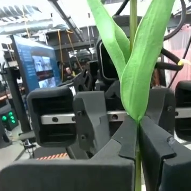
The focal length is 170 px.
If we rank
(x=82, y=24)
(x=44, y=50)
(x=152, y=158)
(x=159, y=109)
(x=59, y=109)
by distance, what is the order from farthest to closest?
(x=82, y=24), (x=44, y=50), (x=59, y=109), (x=159, y=109), (x=152, y=158)

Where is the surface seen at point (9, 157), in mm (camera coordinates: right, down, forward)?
(-1510, 1107, 3308)

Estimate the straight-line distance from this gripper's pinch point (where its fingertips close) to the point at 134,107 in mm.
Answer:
14

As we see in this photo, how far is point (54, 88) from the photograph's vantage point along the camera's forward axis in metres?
0.174

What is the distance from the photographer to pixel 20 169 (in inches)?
1.45

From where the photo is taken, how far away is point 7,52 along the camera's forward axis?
5298mm

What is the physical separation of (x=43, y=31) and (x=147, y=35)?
550.6cm

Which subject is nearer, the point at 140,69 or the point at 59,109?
the point at 140,69

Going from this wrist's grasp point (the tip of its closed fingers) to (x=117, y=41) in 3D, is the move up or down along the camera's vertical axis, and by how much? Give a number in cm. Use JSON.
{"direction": "up", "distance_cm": 5.7}

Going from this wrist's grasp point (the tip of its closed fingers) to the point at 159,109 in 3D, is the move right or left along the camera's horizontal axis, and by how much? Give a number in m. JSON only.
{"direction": "right", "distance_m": 0.026}

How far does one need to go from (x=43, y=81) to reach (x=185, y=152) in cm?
119.1

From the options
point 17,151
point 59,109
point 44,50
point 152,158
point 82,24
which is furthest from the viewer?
point 82,24

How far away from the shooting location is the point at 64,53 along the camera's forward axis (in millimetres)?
5081

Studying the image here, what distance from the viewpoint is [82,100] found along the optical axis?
0.155 m

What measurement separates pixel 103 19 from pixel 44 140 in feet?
0.439

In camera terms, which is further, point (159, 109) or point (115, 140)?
point (159, 109)

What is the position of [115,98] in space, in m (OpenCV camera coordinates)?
(0.021, 0.003, 0.173)

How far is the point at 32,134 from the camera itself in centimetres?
109.9

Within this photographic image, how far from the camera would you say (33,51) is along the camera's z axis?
1.135m

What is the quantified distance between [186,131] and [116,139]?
0.130 metres

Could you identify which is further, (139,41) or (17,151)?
(17,151)

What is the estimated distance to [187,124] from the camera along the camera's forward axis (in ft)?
0.568

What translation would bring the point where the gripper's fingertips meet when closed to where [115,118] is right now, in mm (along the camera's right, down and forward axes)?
(-7, 2, 65)

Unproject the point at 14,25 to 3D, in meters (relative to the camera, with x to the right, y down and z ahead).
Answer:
(-2.155, -1.889, 5.022)

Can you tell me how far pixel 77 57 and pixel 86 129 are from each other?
4884 mm

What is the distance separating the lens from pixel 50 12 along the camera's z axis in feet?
15.553

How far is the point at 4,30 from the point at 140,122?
5775mm
